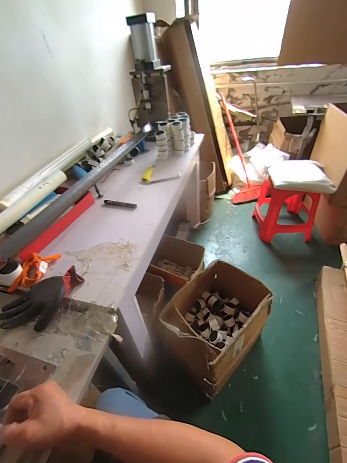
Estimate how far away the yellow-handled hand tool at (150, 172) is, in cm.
105.0
